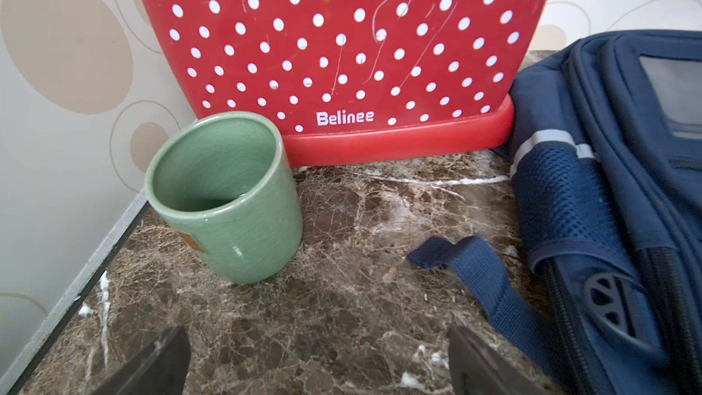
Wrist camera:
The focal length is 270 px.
- Estimate the sideways and vertical offset of the red dotted toaster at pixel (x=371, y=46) from the gripper's line of sight. Give it in centimeters. Just the number. Use signs: + is right and up.
= (3.4, 8.5)
- left or right of the gripper, the navy strap?
= right
- I'm aiming for the green cup: left or right from here?
= left
- What's the remaining forward stroke to the navy strap in centimeters? Just the number.
= 6.4
